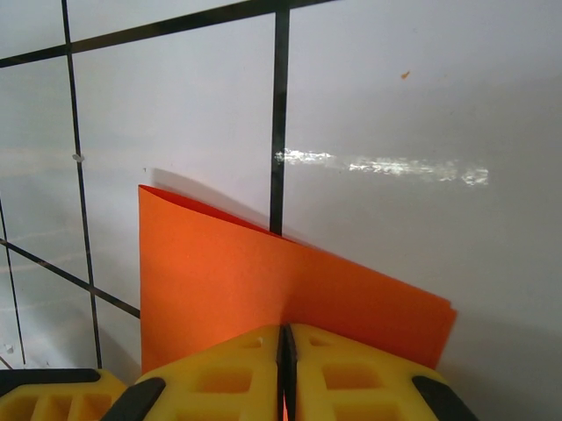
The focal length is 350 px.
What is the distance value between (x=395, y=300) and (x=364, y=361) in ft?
0.05

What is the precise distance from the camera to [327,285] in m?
0.08

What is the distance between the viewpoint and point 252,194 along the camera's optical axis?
0.09 meters

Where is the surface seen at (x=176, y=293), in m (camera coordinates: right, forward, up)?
(-0.035, 0.116, -0.027)

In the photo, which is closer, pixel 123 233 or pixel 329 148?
pixel 329 148

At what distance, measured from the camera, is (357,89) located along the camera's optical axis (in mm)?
71

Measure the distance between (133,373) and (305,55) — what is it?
14.2cm

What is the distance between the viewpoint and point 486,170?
61 mm

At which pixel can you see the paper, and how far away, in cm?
[263, 289], 9.3 cm

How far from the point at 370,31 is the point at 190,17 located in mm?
52

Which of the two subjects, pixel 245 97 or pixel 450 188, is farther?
pixel 245 97

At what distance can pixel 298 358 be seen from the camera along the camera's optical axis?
71 mm

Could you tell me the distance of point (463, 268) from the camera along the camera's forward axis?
6.6 cm

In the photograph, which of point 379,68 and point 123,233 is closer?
point 379,68

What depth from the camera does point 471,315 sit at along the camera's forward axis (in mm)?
66

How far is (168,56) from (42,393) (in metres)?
0.12

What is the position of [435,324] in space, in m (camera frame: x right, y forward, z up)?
(0.031, 0.070, -0.023)

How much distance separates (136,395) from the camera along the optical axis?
0.06 metres
